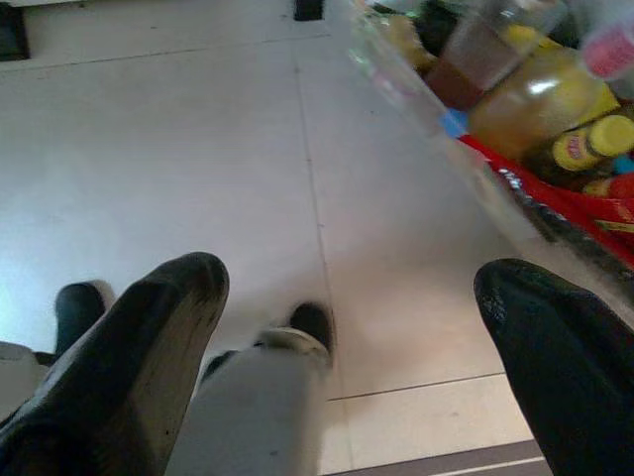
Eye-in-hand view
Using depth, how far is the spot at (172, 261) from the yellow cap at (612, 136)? 31.6 cm
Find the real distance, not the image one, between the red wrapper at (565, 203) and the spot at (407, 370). 39.4 cm
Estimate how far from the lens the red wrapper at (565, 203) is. 29.4 cm
